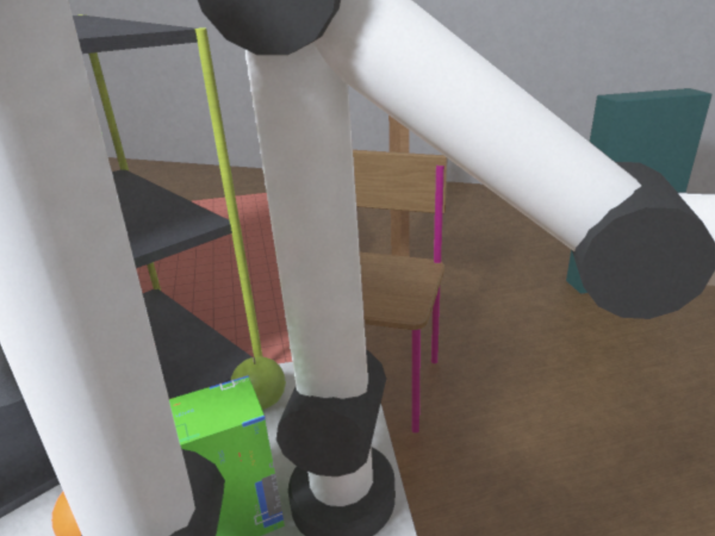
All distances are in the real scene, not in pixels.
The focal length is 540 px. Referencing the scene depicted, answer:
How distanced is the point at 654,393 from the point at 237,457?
6.180ft

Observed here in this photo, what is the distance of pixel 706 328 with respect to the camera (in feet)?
7.321

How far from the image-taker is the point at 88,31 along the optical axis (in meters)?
0.564

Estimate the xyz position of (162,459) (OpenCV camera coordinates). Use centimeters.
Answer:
(-11.7, 11.7, 33.7)

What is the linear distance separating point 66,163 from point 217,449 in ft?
1.040

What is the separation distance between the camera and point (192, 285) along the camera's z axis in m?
1.018

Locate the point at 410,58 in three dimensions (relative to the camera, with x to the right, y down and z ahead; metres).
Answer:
(0.033, -0.127, 0.325)

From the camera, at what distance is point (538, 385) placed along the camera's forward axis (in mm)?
1986

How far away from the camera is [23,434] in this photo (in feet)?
2.268

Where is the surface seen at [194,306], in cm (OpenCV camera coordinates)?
(-27.7, 6.7, 95.3)

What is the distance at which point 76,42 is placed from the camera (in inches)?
9.51

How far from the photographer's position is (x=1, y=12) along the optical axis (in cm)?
20.9

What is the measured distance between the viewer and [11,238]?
243mm

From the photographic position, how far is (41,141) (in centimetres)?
23.2

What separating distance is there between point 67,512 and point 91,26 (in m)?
0.499

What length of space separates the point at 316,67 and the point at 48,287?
19.7 centimetres
